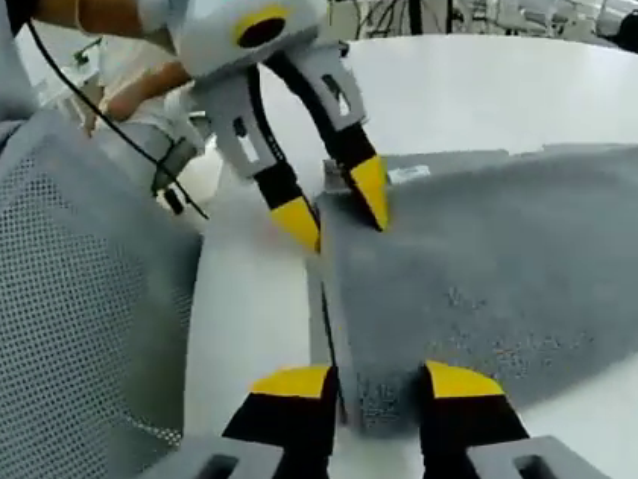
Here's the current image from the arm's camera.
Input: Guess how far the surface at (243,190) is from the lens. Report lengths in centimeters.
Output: Estimated at 27.0cm.
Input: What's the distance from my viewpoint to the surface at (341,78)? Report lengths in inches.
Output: Estimated at 6.6in.
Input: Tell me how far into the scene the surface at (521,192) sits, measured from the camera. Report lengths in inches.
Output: Roughly 7.4in from the viewpoint.
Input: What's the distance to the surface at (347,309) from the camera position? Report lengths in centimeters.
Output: The camera is 16.1cm from the surface at (347,309).
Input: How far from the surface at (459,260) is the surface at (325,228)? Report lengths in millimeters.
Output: Somewhere around 83mm.
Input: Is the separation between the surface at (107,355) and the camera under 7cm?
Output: No
